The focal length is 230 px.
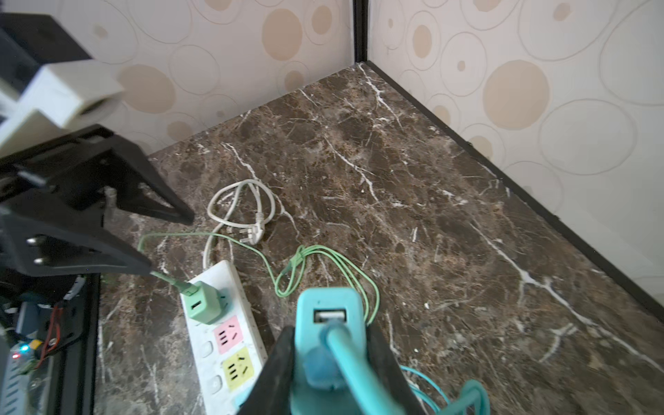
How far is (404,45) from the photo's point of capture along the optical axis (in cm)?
54.7

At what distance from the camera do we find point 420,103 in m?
0.564

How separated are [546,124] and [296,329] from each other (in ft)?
1.541

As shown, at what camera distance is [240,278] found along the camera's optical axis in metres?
0.380

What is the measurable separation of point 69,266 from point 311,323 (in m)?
0.201

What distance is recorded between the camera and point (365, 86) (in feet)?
1.958

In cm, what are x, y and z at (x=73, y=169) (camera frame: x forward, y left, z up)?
(16.6, 18.4, 2.5)

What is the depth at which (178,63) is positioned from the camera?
0.513 meters

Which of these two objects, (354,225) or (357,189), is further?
(357,189)

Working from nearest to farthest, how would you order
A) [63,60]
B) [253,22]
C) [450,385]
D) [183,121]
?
[63,60]
[450,385]
[253,22]
[183,121]

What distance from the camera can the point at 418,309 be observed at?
0.329 meters

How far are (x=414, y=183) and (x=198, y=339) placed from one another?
0.414 m

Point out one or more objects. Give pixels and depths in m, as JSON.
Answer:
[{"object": "teal plug", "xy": [325, 316], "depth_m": 0.086}]

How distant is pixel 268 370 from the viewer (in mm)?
69

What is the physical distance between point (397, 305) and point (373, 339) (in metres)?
0.279

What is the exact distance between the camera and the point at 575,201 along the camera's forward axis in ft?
1.198

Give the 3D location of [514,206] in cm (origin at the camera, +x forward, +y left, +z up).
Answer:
(39.0, -31.0, -0.1)

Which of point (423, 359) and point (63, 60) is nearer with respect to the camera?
point (63, 60)
